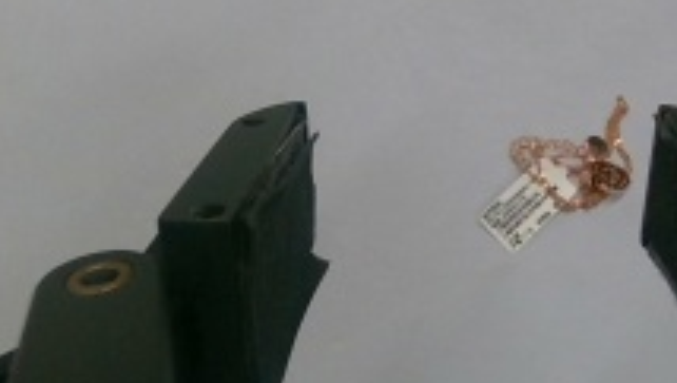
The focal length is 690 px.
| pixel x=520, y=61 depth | 227 mm. |
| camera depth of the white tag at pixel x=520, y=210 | 201 mm. |
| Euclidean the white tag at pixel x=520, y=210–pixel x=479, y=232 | 15 mm. |
